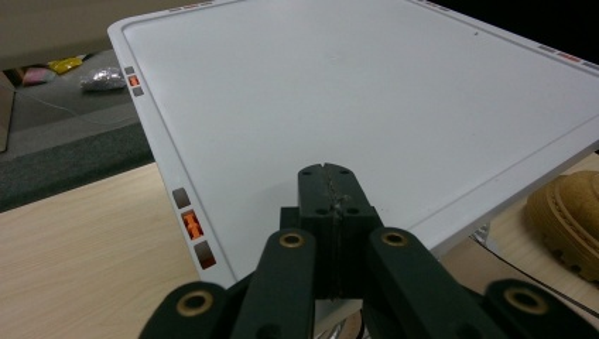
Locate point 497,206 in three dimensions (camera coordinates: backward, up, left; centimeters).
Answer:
(-11.0, -1.3, -7.1)

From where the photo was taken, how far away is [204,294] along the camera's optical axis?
2.30 inches

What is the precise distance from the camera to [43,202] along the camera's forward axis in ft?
1.07

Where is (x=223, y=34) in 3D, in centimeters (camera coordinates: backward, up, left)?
(-22.1, 9.8, 5.5)

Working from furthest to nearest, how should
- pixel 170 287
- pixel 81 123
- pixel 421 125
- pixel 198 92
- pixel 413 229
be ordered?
pixel 81 123 > pixel 170 287 > pixel 198 92 > pixel 421 125 > pixel 413 229

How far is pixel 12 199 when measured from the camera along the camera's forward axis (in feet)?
3.77

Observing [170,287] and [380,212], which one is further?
[170,287]

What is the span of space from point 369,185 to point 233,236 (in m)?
0.05

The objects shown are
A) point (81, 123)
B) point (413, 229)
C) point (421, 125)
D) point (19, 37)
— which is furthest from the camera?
point (81, 123)

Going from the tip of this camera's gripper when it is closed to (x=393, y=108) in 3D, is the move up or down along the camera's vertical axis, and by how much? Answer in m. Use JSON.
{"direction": "up", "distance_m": 0.039}

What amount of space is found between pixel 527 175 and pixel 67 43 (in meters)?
1.57

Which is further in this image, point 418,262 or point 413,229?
point 413,229

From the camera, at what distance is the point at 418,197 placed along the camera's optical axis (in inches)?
4.36

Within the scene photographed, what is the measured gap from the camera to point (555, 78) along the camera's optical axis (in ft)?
0.57

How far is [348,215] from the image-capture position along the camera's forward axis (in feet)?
0.24

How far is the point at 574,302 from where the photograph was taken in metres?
0.26

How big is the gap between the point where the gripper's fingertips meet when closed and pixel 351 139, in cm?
3.8

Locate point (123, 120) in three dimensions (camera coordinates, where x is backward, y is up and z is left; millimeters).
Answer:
(-1489, 239, 859)

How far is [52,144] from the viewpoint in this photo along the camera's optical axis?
1370mm

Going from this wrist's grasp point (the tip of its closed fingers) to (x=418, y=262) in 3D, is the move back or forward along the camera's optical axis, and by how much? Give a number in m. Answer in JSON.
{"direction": "back", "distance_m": 0.052}

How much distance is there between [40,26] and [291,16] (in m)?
1.38

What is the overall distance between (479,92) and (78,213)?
372 mm

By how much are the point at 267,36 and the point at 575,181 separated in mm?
296

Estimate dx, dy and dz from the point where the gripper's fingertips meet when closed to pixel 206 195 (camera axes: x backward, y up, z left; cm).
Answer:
(-0.4, -0.3, 4.5)

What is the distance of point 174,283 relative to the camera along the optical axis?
26.5 centimetres

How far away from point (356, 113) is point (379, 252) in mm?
102

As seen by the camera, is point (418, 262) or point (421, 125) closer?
point (418, 262)
